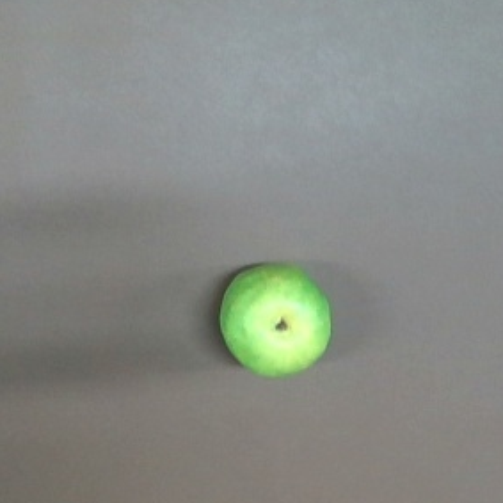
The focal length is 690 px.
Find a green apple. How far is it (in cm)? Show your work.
Location: (272, 308)
Edges: (276, 263), (276, 375)
Size in pixels = 375 − 263 = 112 px
Actual size ≈ 7.7 cm
Distance from the camera = focal length × actual size ÷ size in pixels = 690 × 7.7 ÷ 112 = 47.4 cm
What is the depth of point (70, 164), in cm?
48.0
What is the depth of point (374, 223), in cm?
50.5
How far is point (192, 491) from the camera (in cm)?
56.0
